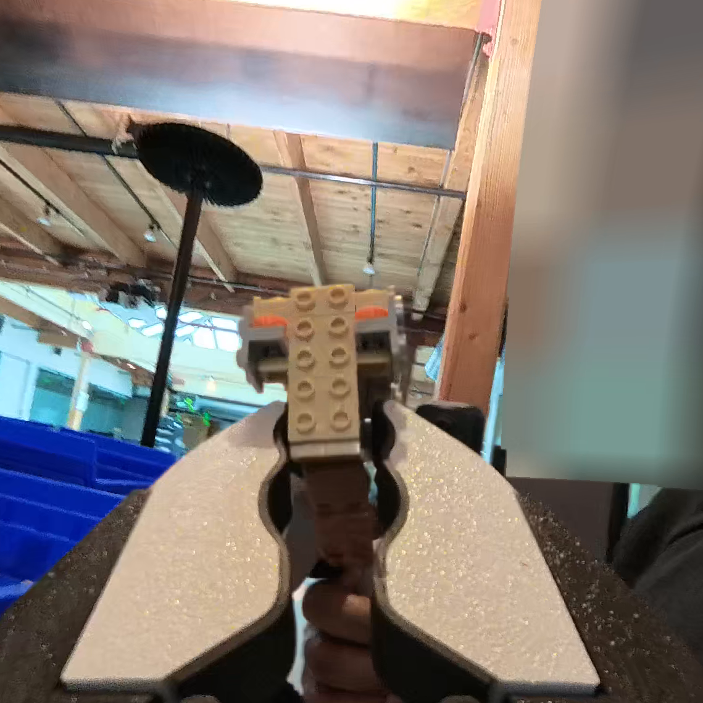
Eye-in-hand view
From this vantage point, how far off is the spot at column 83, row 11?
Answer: 248cm
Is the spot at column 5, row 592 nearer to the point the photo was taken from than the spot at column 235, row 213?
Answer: yes
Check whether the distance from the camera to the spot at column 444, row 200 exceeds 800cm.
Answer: no
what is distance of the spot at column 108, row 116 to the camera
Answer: 412cm
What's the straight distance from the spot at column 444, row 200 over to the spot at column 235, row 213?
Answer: 224cm
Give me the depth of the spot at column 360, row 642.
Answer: 21cm
